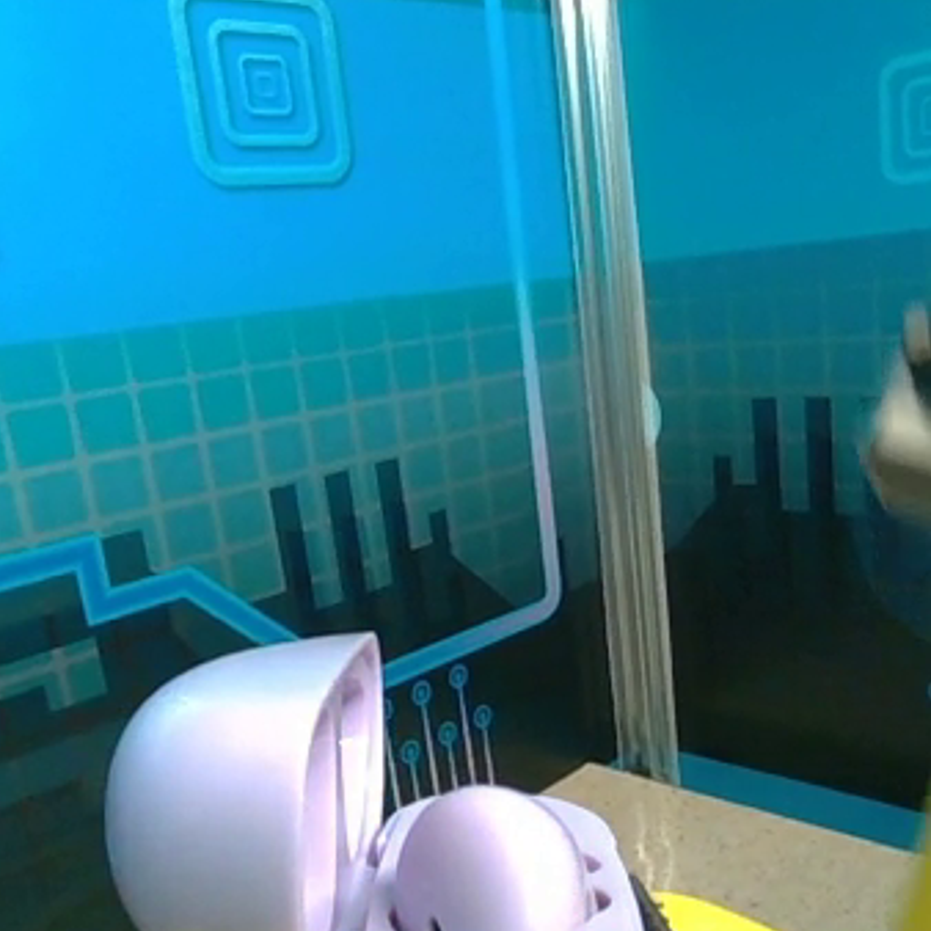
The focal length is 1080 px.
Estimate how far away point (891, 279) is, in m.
0.70
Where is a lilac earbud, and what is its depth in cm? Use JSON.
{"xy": [488, 880], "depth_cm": 6.4}
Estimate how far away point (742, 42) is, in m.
0.73
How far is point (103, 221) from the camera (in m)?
0.58
